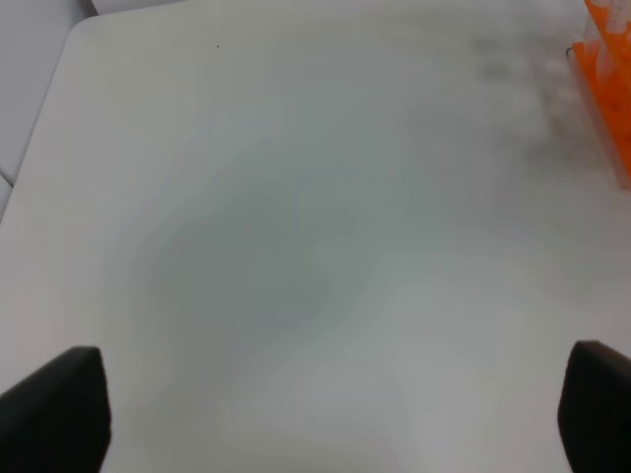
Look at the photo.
**which of the spot at pixel (300, 266) and the spot at pixel (406, 59) does the camera see from farther away**
spot at pixel (406, 59)

**What's the z-distance of the spot at pixel (153, 39) from the camera in millimetres? Just the number.**
654

**closer to camera: the spot at pixel (568, 19) or the spot at pixel (382, 388)?**
spot at pixel (382, 388)

